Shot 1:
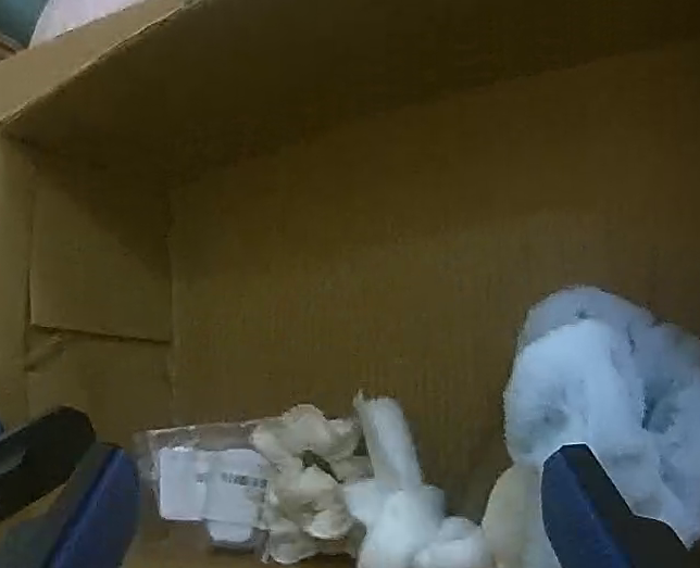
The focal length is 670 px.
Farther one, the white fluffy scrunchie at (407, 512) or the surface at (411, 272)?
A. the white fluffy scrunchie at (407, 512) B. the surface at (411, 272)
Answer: B. the surface at (411, 272)
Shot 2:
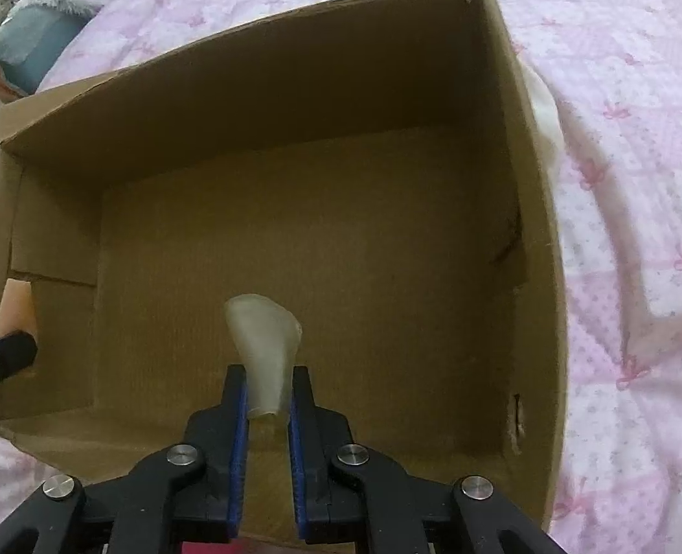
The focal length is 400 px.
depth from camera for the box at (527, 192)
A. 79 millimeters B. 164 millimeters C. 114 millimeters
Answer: C. 114 millimeters
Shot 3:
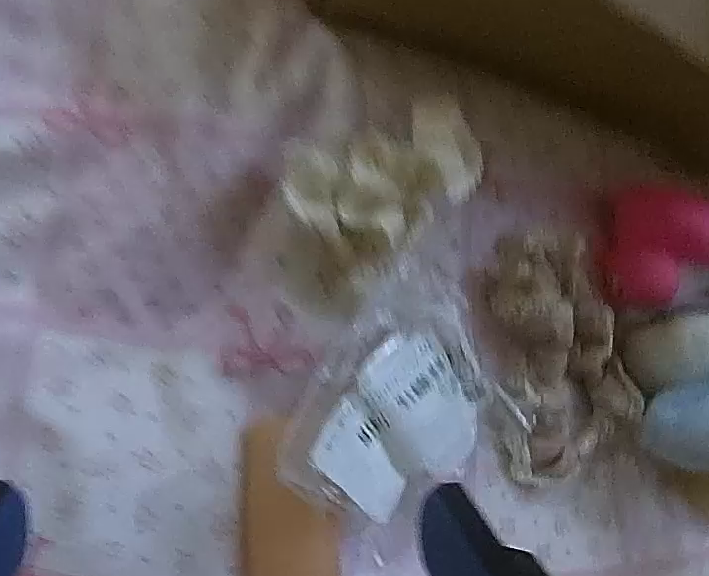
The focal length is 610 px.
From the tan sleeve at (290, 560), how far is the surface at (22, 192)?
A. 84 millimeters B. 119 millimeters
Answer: B. 119 millimeters
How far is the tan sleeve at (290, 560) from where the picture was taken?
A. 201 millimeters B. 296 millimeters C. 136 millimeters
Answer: C. 136 millimeters
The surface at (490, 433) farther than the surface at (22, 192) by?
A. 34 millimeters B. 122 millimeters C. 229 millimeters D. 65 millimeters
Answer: A. 34 millimeters
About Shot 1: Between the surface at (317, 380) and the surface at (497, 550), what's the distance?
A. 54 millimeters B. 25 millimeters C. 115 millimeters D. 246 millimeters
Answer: C. 115 millimeters
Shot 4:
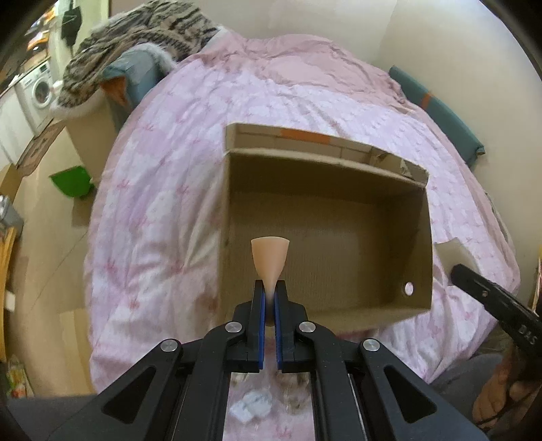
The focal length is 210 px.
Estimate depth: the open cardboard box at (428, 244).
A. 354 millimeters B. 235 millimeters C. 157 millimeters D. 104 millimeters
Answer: B. 235 millimeters
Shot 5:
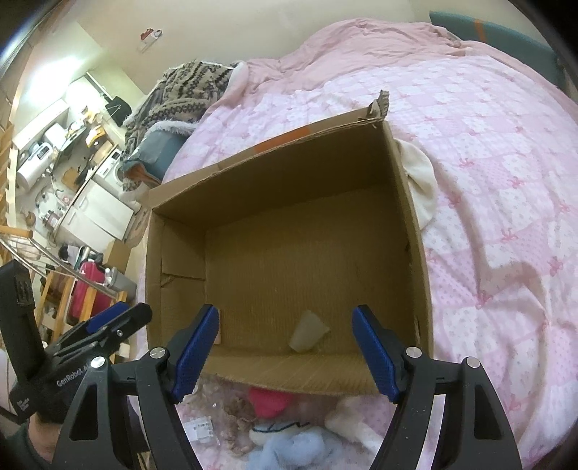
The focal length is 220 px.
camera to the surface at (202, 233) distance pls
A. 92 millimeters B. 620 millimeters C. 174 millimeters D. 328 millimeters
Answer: D. 328 millimeters
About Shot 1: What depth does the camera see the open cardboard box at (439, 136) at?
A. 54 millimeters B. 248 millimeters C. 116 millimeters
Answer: B. 248 millimeters
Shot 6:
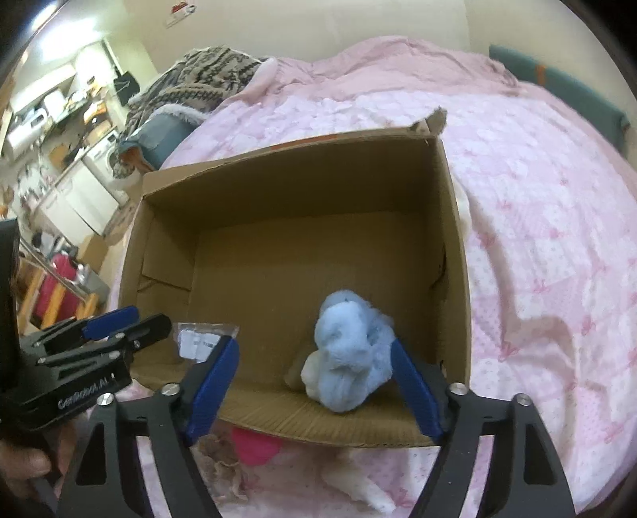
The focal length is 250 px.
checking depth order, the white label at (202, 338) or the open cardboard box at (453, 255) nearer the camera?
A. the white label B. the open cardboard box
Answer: B. the open cardboard box
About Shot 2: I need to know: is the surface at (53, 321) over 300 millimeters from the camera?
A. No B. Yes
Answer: A. No
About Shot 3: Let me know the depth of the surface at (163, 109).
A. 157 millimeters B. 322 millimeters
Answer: A. 157 millimeters
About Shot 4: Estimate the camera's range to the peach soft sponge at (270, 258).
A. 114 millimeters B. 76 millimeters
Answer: A. 114 millimeters
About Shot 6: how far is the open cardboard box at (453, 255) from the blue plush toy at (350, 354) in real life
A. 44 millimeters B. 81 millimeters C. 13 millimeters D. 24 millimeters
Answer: B. 81 millimeters
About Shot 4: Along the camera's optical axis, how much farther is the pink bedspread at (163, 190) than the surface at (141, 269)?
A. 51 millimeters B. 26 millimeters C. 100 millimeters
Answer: A. 51 millimeters
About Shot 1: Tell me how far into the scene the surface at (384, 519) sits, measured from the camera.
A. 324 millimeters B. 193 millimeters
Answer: B. 193 millimeters
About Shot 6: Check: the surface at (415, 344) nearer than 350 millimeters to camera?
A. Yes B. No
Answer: A. Yes
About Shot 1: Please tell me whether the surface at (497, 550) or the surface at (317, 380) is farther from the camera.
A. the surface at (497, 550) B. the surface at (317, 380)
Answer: B. the surface at (317, 380)
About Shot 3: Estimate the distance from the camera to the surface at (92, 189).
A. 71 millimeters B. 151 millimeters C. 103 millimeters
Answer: B. 151 millimeters
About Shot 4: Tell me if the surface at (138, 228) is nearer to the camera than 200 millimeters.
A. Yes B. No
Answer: B. No
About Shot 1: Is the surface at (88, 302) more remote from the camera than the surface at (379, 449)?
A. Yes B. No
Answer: A. Yes
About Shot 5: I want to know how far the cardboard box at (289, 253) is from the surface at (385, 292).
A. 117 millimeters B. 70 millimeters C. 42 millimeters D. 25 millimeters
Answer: A. 117 millimeters
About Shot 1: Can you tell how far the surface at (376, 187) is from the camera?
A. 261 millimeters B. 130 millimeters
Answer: A. 261 millimeters
